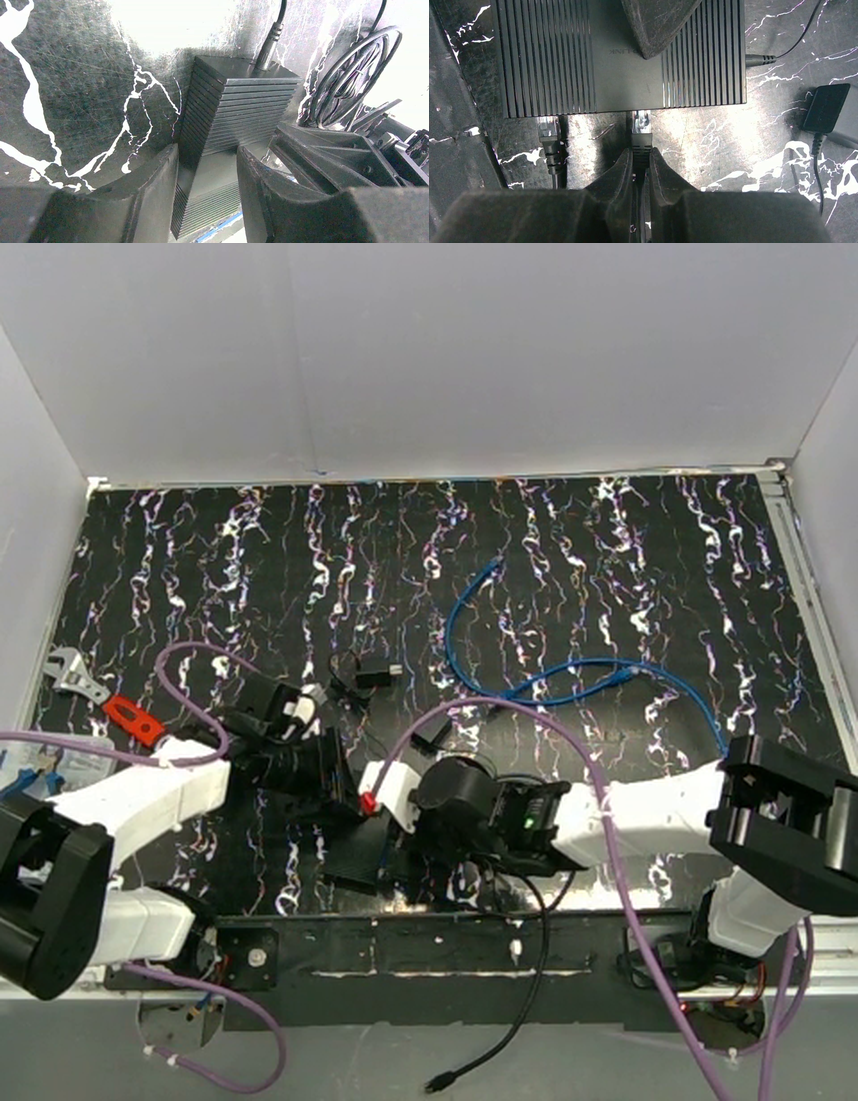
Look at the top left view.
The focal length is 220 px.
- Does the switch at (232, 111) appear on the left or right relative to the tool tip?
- right
